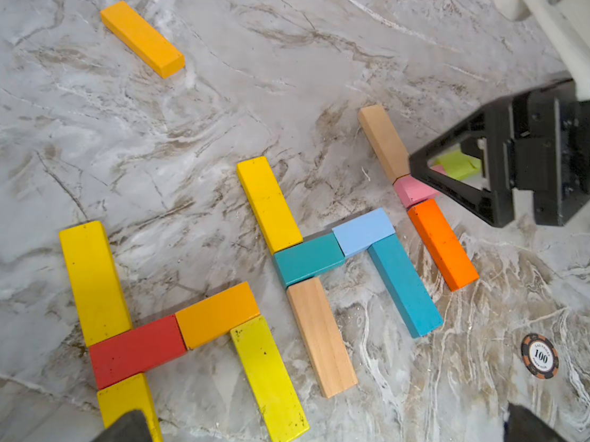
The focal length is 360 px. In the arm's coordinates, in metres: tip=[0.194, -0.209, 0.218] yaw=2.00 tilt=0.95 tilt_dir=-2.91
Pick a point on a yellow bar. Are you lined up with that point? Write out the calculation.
Yellow bar: at (269, 380)
Going straight down, the gripper lands at: (254, 417)
Error right in the picture ≈ 0.008 m
Error up in the picture ≈ 0.024 m
Picture right, in the arm's axes = (cos(yaw), sin(yaw)) = (cos(2.00), sin(2.00)) = (-0.416, 0.909)
Picture up, in the arm's axes = (-sin(yaw), cos(yaw)) = (-0.909, -0.416)
Move = error right · picture right + error up · picture up = 0.008 · (-0.416, 0.909) + 0.024 · (-0.909, -0.416) = (-0.025, -0.003) m
Target = tip + move = (0.194, -0.209) + (-0.025, -0.003) = (0.169, -0.212) m
Length of the move = √((-0.025)² + (-0.003)²) = 0.025 m
Lined up (within 0.02 m)? 0.025 ≥ 0.02, so no
